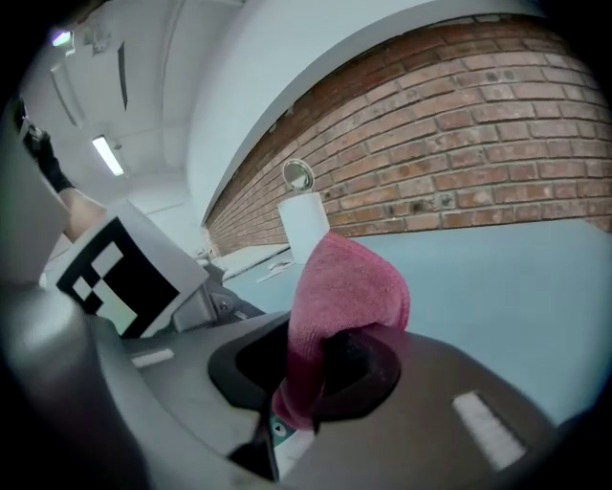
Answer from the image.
(1) Find the depth of the surface at <434, 182>. Round it.
Solution: 33 cm.
(2) Which lies at the greater depth: the surface at <233, 215> or the surface at <193, 228>?
Solution: The surface at <193, 228>.
(3) The surface at <183, 264>: less than 4.6 cm from camera?
Solution: No.
(4) Quick one: depth of the surface at <431, 274>? Round it.
Solution: 21 cm.
(5) whether the surface at <263, 309> is farther from the viewer than the surface at <343, 314>
Solution: Yes.
